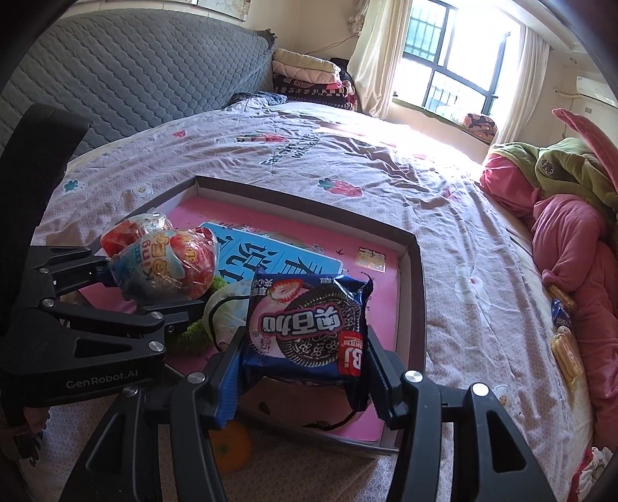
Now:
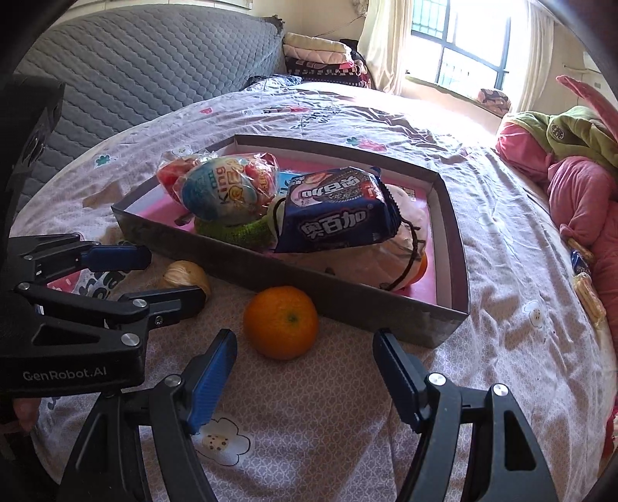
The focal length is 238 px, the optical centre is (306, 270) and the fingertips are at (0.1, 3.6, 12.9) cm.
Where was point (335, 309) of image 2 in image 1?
[269, 431]
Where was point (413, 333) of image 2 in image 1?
[355, 455]
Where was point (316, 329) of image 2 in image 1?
[251, 445]
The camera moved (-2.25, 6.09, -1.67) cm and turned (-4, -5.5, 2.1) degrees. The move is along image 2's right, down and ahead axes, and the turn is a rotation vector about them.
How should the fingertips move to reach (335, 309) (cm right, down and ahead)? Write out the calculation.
Same point in image 1: (269, 431)
Lens distortion: too large to triangulate
Depth by eye ≈ 13.5 cm
Right of the camera = (x - centre x) × depth / focal length = (335 - 306) × 13.5 / 238 = 1.6 cm
Down from the camera = (y - centre y) × depth / focal length = (309 - 270) × 13.5 / 238 = 2.2 cm
From the fingertips = (right, down, depth) - fingertips = (1.6, 2.2, 13.5) - (0.1, 3.6, 12.9) = (1.5, -1.4, 0.6) cm
Between the fingers? maybe
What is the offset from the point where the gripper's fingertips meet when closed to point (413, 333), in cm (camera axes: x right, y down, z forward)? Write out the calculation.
Same point in image 1: (355, 455)
Lens distortion: too large to triangulate
Depth by eye ≈ 12.6 cm
Right of the camera ≈ 6.3 cm
Down from the camera ≈ 3.7 cm
From the fingertips = (right, down, depth) - fingertips = (6.3, 3.7, 12.6) - (0.1, 3.6, 12.9) = (6.2, 0.1, -0.3) cm
Between the fingers? no
